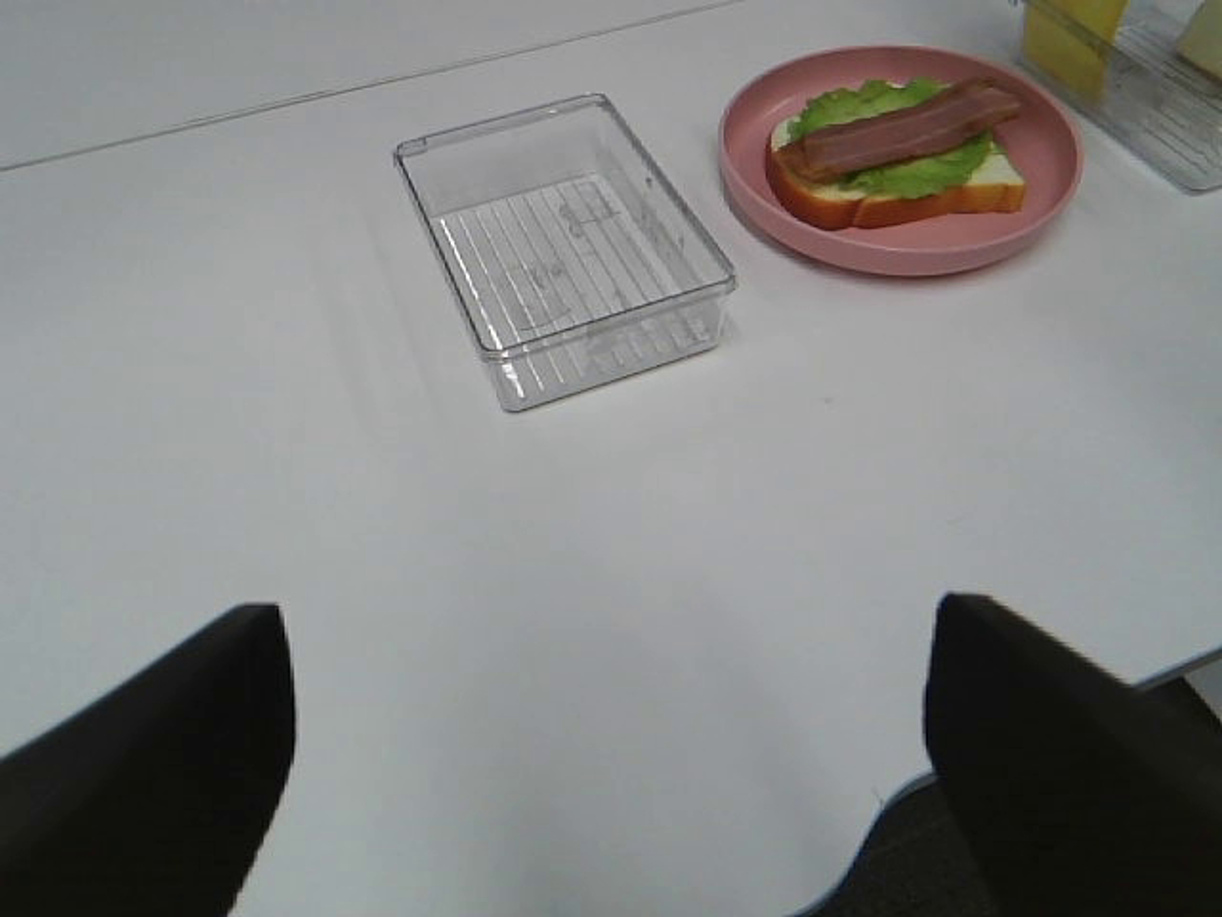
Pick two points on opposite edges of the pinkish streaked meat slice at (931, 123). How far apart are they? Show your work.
True size ~ 14.4 cm
Endpoints: (790, 170), (1014, 96)
Size in pixels = sqrt((1014 - 790)**2 + (170 - 96)**2) = 236 px
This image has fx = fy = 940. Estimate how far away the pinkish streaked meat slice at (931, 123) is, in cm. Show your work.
Distance from the camera = focal length * true size / size in pixels = 940 * 14.4 / 236 = 57.4 cm
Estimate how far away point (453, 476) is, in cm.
45.1
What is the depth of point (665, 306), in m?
0.46
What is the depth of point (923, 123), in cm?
55.9
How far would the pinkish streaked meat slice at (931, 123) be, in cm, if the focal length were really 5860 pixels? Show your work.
Distance from the camera = focal length * true size / size in pixels = 5860 * 14.4 / 236 = 357.6 cm
